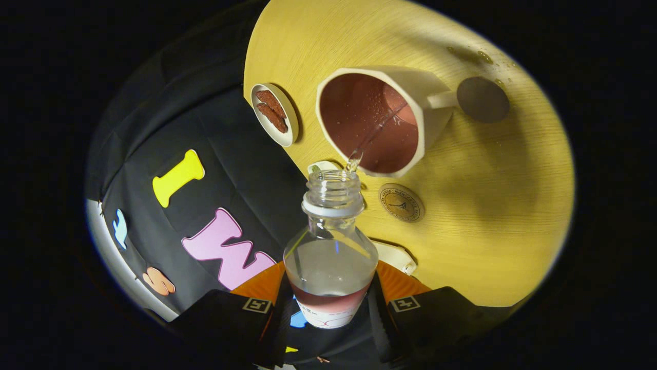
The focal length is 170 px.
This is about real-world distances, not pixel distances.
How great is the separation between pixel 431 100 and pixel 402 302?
0.123 meters

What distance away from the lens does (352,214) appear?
0.086 m

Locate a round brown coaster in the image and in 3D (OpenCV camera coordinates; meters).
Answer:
[401, 203], at (0.123, 0.023, 0.281)

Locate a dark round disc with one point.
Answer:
[482,99]

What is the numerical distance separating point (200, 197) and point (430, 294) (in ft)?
2.479

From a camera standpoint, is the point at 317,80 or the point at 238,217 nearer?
the point at 317,80

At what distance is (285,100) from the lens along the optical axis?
0.288 metres

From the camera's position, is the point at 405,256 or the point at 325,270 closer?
the point at 325,270

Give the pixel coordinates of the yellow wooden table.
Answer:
[487,205]

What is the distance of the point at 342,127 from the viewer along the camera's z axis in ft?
0.425

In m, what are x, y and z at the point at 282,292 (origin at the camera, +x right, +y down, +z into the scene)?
(-0.032, 0.074, 0.086)

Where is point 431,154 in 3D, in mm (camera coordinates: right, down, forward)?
(119, -51, 173)

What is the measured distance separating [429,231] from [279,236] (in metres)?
0.538

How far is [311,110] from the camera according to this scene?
0.923 ft

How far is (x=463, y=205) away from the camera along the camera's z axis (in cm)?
17.8

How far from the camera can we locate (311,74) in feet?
0.666

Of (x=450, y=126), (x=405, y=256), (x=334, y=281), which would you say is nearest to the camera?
(x=334, y=281)

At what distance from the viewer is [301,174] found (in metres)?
0.677

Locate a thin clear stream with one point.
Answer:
(372, 136)

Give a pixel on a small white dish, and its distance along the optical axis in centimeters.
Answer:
[274,114], 35.5 centimeters

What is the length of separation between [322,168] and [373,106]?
0.264m

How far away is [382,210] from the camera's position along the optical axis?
363 mm

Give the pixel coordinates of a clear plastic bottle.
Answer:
(331, 256)
